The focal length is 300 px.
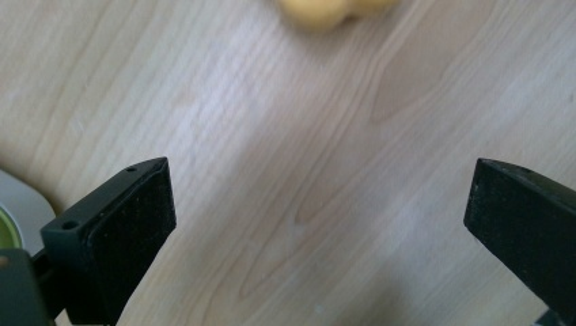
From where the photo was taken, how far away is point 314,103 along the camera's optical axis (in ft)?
0.43

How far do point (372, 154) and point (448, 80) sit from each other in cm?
4.5

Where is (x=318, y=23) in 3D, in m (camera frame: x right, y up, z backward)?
(0.012, 0.054, -0.114)

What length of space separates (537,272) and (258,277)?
0.11 metres

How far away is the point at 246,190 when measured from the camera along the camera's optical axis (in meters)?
0.14

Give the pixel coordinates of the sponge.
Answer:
(334, 8)

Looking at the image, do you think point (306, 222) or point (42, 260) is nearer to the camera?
point (42, 260)

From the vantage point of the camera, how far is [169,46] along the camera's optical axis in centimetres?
13.0

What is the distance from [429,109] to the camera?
12.9cm

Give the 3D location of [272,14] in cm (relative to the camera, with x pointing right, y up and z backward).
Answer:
(-0.7, 6.4, -12.6)

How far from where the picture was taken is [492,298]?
0.14 meters

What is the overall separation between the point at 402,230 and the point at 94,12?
170 mm

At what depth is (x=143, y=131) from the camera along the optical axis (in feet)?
0.45

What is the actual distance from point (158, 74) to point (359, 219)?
114mm

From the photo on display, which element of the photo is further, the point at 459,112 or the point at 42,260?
the point at 459,112

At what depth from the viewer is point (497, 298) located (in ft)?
0.47

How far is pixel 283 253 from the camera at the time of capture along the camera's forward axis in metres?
0.14
